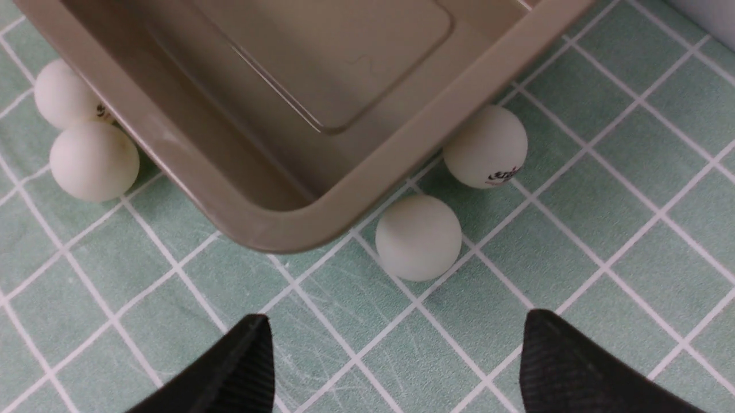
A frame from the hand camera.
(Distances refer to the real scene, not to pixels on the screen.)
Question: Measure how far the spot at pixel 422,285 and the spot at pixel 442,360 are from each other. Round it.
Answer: approximately 3 cm

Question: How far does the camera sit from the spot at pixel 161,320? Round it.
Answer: approximately 21 cm

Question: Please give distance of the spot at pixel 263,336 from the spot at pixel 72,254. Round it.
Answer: approximately 15 cm

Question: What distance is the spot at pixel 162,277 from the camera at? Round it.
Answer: approximately 22 cm

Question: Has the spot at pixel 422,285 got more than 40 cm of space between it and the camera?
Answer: nope

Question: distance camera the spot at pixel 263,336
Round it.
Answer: approximately 11 cm

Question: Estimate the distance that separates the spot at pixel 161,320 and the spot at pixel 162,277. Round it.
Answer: approximately 2 cm

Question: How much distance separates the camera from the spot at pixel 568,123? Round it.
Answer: approximately 22 cm

